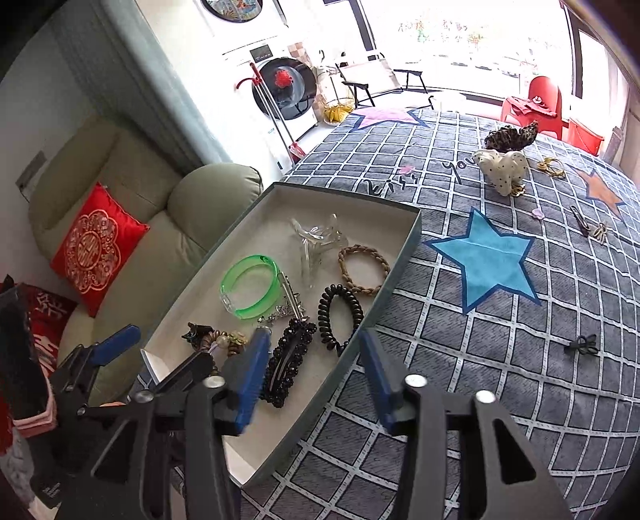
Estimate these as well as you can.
Depth of the shallow grey box at (404, 256) from the viewer? Roughly is fine. Write numbers in words.
twenty-one centimetres
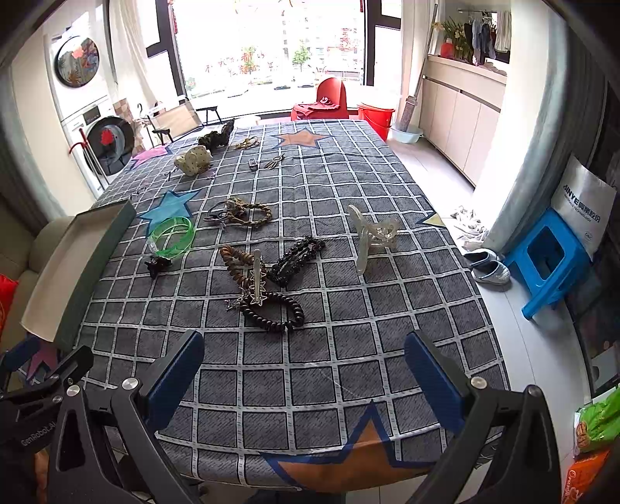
Depth of the silver star clip at (257, 281) from the viewer? Roughly is fine. Write numbers in words.
twenty-four centimetres
